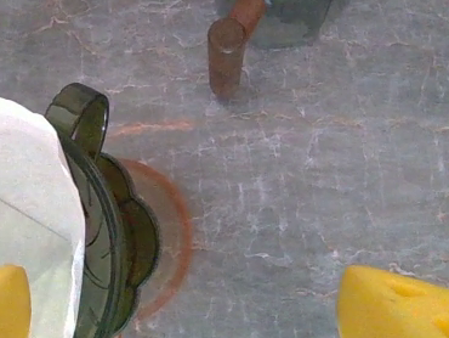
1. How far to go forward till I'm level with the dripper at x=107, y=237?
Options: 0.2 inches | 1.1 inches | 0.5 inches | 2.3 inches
2.3 inches
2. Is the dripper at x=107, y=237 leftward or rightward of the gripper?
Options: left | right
left
